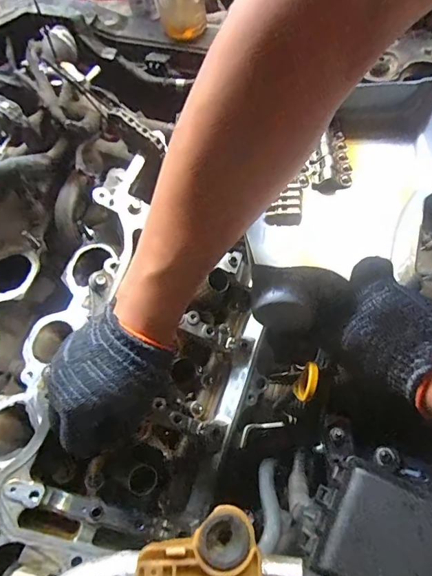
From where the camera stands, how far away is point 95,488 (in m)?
0.418

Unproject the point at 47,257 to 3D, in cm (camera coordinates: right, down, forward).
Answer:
(-22.4, -3.6, 58.2)

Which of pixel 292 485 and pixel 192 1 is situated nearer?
pixel 292 485

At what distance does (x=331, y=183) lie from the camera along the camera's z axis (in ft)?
1.451

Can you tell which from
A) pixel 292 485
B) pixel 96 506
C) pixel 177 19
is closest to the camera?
pixel 292 485

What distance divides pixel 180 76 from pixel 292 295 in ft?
1.685

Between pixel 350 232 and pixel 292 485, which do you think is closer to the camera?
pixel 292 485

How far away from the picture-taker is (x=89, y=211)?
60.1 cm

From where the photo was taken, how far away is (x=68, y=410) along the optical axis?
327 millimetres

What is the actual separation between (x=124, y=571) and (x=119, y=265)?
307 mm

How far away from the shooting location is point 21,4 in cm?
75.9

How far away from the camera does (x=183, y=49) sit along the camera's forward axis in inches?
27.07

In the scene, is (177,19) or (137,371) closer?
(137,371)

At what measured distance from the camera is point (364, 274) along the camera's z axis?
302mm

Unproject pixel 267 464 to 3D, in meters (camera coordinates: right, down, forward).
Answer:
(0.048, 0.162, 0.354)

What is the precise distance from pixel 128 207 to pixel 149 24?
16.69 inches

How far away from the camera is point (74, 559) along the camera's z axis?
36.4 centimetres

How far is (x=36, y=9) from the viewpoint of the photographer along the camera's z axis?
2.438 ft

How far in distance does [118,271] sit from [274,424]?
247 millimetres

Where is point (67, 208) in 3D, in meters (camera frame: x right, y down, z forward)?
(-0.186, -0.096, 0.552)

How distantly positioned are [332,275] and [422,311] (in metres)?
0.070

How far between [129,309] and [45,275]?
0.304 meters

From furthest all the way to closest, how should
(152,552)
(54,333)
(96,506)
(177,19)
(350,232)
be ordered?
(177,19) → (350,232) → (54,333) → (96,506) → (152,552)
